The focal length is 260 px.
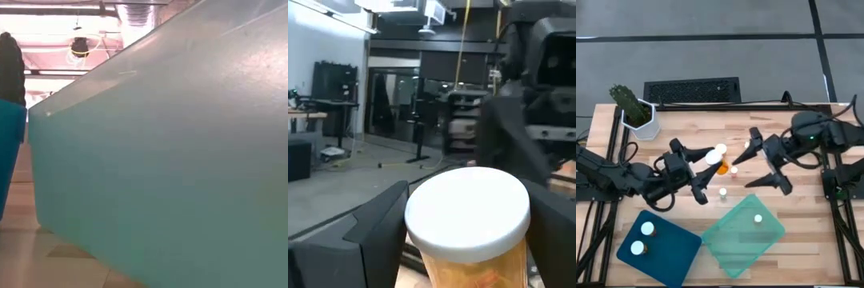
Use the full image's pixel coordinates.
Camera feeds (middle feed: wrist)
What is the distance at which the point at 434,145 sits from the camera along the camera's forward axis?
5516 mm

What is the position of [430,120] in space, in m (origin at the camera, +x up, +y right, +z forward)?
(0.477, -0.040, 5.262)

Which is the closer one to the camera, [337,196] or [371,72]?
[337,196]

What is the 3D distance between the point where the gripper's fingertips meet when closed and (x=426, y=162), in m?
5.019

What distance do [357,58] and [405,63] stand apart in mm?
1005

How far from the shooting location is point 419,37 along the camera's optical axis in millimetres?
5488

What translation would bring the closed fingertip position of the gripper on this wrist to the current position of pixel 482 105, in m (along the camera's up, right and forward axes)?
(0.049, 0.025, 0.083)

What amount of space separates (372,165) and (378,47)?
9.131 ft

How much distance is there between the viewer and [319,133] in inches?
157.78

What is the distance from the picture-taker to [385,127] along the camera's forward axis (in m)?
5.907

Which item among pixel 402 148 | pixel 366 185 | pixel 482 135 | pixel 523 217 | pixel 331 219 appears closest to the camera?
pixel 523 217

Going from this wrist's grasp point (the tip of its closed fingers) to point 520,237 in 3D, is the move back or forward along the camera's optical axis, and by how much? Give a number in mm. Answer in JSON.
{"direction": "back", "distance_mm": 29}

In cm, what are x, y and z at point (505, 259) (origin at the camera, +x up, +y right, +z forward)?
(-3.7, 2.3, 8.1)

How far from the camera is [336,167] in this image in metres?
4.264

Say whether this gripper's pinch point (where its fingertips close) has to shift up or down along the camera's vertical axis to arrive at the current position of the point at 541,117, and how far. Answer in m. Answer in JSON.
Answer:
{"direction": "up", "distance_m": 0.042}

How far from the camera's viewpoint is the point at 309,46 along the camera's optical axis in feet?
15.076

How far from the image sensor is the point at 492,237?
0.078m

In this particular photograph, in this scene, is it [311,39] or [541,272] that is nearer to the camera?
[541,272]

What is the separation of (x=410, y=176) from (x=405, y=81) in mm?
2329

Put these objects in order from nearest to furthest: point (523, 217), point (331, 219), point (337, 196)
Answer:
1. point (523, 217)
2. point (331, 219)
3. point (337, 196)

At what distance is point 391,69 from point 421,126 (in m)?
1.483

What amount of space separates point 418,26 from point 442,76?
1.219 metres

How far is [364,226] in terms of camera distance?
67mm

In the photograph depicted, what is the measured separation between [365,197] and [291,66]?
2731mm

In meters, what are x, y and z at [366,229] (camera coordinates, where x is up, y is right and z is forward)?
(-0.022, -0.016, 0.065)

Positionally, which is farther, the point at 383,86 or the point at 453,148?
the point at 383,86

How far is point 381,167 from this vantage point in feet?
14.832
